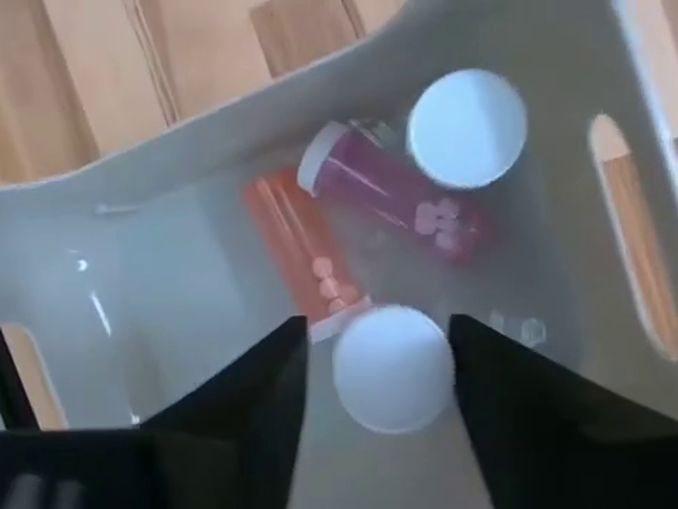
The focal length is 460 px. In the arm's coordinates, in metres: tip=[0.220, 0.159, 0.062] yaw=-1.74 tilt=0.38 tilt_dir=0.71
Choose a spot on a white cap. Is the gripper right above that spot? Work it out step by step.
White cap: at (393, 362)
Where the gripper would land: (385, 331)
Error right in the picture ≈ 0.005 m
Error up in the picture ≈ -0.003 m
Picture right, in the arm's axes = (cos(yaw), sin(yaw)) = (cos(-1.74), sin(-1.74)) = (-0.168, -0.986)
Picture up, in the arm's axes = (-sin(yaw), cos(yaw)) = (0.986, -0.168)
Move = error right × picture right + error up × picture up = 0.005 × (-0.168, -0.986) + (-0.003) × (0.986, -0.168) = (-0.004, -0.004) m
New position = tip + move = (0.220, 0.159) + (-0.004, -0.004) = (0.216, 0.155) m
Distance to move = √((-0.004)² + (-0.004)²) = 0.006 m
Lined up (within 0.02 m)? 0.006 < 0.02, so yes
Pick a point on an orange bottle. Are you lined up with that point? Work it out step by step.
Orange bottle: at (283, 200)
Where the gripper would land: (385, 331)
Error right in the picture ≈ -0.047 m
Error up in the picture ≈ 0.031 m
Picture right, in the arm's axes = (cos(yaw), sin(yaw)) = (cos(-1.74), sin(-1.74)) = (-0.168, -0.986)
Picture up, in the arm's axes = (-sin(yaw), cos(yaw)) = (0.986, -0.168)
Move = error right × picture right + error up × picture up = -0.047 × (-0.168, -0.986) + 0.031 × (0.986, -0.168) = (0.038, 0.041) m
New position = tip + move = (0.220, 0.159) + (0.038, 0.041) = (0.258, 0.200) m
Distance to move = √(0.038² + 0.041²) = 0.056 m
Lined up (within 0.02 m)? 0.056 ≥ 0.02, so no
